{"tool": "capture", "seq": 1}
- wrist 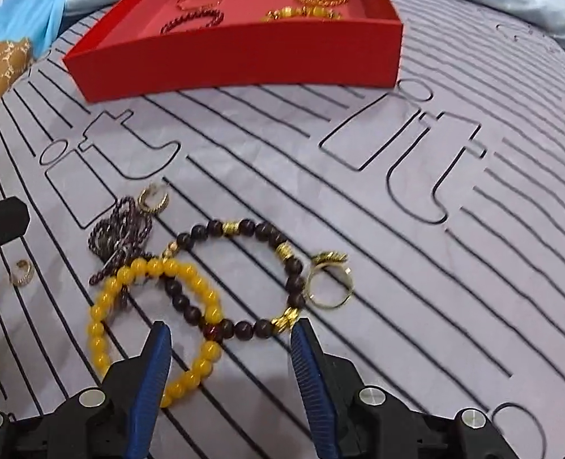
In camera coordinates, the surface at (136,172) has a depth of 19.6 centimeters.
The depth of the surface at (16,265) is 16.8 centimeters.
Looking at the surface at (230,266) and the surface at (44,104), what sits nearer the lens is the surface at (230,266).
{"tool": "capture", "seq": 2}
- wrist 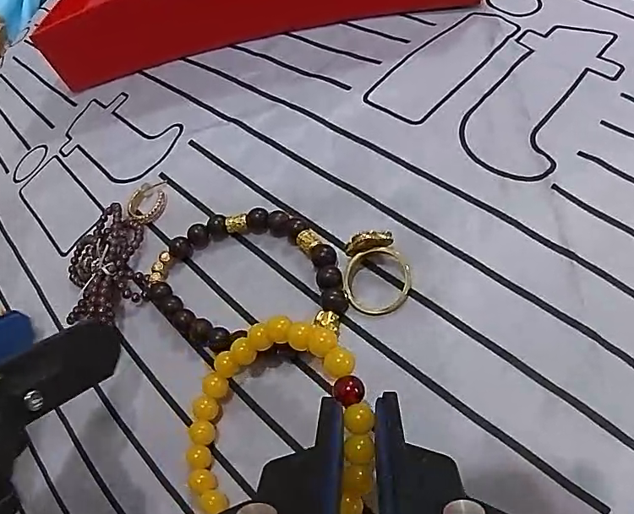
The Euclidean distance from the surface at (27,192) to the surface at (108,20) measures 9.9 centimeters.
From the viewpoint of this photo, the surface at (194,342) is 16.6 centimeters away.
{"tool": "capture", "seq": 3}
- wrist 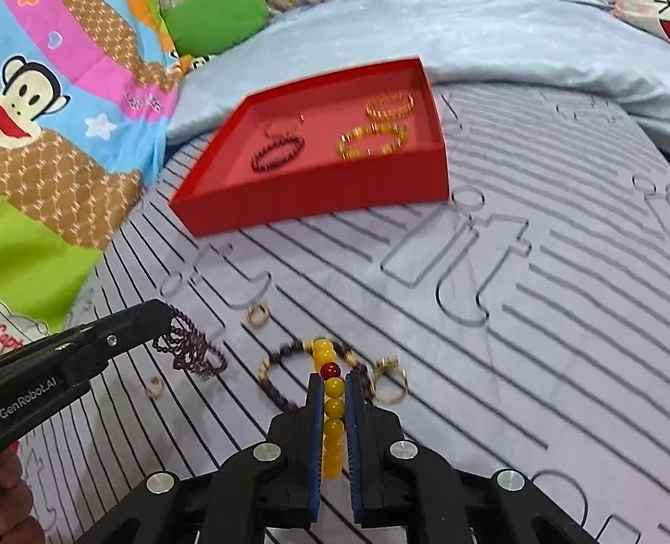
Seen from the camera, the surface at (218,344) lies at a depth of 23.5 centimeters.
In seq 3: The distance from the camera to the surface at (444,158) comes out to 22.2 centimeters.
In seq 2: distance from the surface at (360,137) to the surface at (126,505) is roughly 15.0 centimeters
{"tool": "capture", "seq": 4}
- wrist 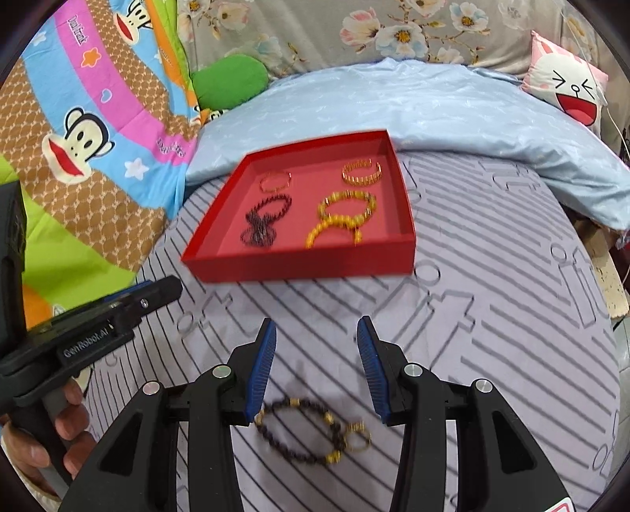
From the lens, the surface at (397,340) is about 18.3 centimeters away.
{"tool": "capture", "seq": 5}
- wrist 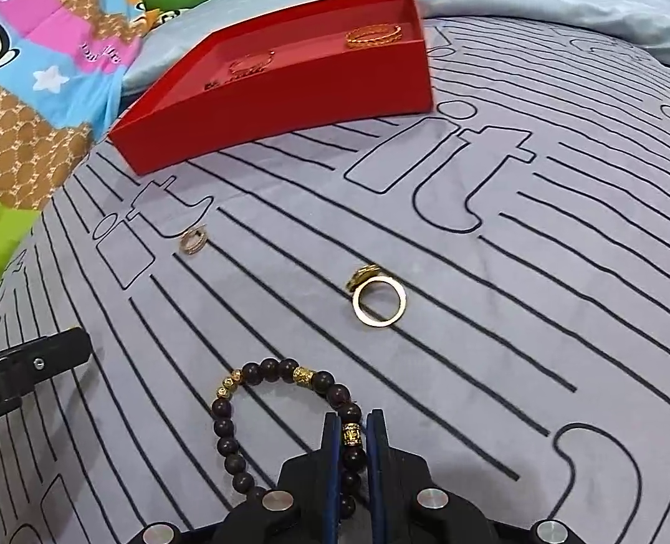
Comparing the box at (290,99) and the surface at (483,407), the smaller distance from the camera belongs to the surface at (483,407).
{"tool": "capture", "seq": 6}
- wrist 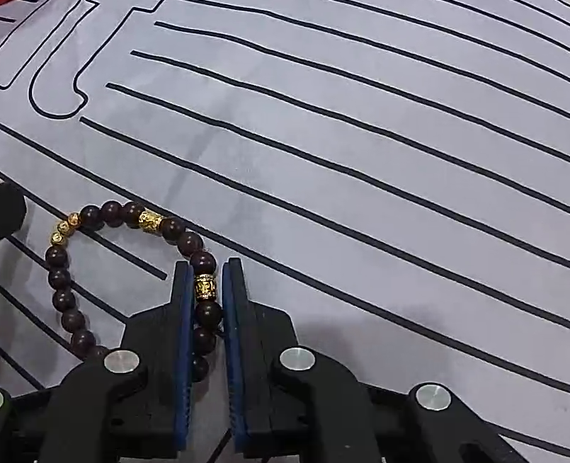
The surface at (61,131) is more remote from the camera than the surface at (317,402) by 9.0 centimeters.
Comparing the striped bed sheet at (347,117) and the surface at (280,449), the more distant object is the striped bed sheet at (347,117).
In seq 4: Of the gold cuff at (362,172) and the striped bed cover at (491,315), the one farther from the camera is the gold cuff.
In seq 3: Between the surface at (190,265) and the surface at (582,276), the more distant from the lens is the surface at (190,265).
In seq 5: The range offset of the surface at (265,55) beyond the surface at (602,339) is 28.0 centimeters.
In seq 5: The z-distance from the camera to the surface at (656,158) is 16.3 centimeters.
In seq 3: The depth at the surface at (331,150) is 34.9 centimeters.
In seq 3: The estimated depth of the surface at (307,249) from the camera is 26.4 centimeters.
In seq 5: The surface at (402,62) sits 20.3 centimeters from the camera.
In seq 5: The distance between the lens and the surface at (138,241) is 23.2 centimeters.
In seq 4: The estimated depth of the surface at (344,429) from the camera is 15.1 centimeters.
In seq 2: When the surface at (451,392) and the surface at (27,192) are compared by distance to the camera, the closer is the surface at (451,392).
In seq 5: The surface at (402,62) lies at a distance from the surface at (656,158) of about 16.1 centimeters.
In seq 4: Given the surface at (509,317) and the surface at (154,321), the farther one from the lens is the surface at (154,321).
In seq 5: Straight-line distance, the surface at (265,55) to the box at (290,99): 22.6 centimeters.
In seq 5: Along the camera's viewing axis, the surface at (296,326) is 15.8 centimeters out.
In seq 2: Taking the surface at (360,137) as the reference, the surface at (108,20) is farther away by 4.8 centimeters.
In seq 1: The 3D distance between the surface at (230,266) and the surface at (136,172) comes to 8.9 centimeters.
